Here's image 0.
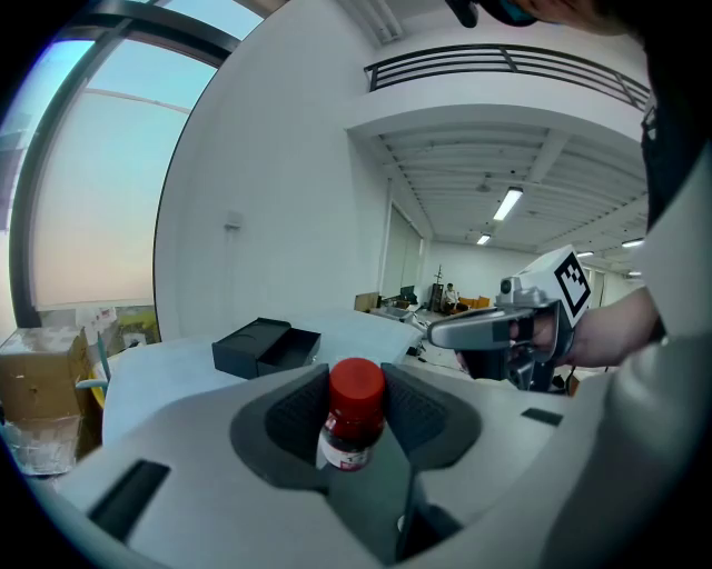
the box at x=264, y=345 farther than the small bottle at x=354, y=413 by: 0.334 m.
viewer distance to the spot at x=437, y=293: 5.151 m.
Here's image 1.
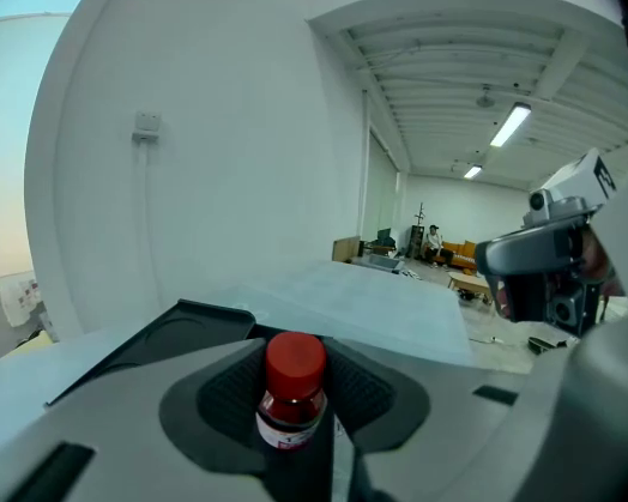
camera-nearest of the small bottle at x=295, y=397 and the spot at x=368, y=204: The small bottle at x=295, y=397.
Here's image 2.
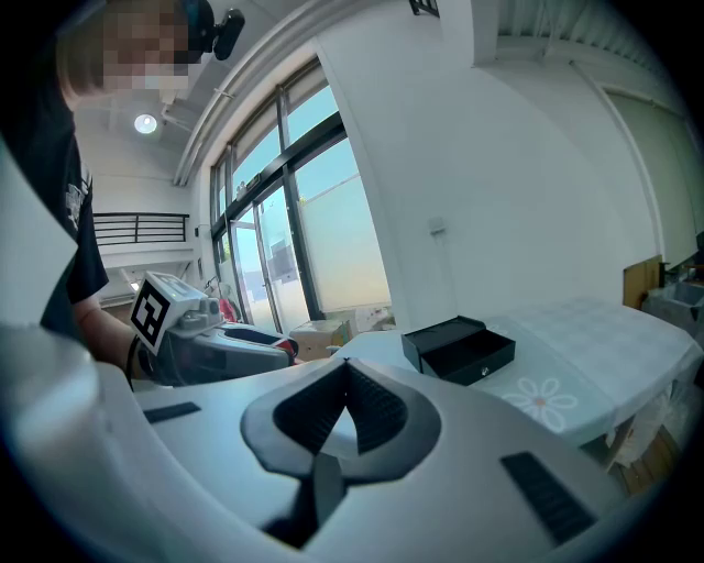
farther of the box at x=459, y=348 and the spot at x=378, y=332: The spot at x=378, y=332.
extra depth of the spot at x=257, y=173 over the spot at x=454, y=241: 1.053 m.
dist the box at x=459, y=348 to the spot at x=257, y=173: 2.747 m.
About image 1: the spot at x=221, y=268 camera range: 0.703 m.
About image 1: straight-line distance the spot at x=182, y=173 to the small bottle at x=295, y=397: 0.701 m.
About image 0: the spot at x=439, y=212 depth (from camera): 3.628 m.
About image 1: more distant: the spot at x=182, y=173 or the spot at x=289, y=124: The spot at x=289, y=124.
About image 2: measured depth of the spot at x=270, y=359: 0.136 m.
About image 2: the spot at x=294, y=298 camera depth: 1.934 m.
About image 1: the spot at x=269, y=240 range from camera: 0.919 m.
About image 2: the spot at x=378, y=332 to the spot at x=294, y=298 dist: 1.367 m.
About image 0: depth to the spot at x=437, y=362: 2.330 m.
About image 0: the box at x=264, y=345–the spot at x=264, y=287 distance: 0.655 m.
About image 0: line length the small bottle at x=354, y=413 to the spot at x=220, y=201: 1.020 m.
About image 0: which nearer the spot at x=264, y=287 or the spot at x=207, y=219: The spot at x=207, y=219.
